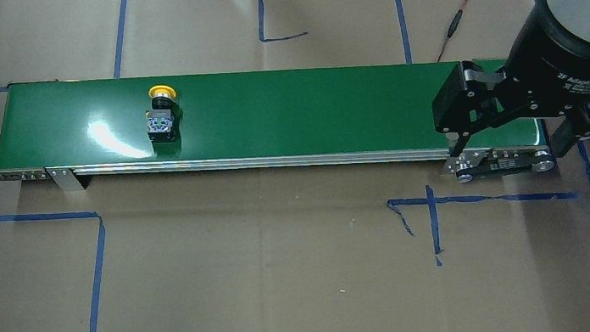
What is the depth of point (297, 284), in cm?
83.2
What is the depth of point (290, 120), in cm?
86.5
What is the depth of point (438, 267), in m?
0.835
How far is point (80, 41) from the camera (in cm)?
103.9
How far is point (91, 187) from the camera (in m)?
0.914
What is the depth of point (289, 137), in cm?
85.5
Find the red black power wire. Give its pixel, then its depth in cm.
(454, 24), 100.1 cm
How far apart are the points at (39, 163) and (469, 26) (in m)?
0.732
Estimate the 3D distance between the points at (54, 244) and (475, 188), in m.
0.629
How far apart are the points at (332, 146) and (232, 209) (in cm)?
17.5
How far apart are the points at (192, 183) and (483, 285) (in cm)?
44.5
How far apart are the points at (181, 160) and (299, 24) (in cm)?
35.9
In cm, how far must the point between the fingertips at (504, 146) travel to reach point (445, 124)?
8.8
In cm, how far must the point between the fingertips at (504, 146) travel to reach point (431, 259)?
32.7
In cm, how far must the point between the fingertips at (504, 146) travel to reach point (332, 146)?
32.9
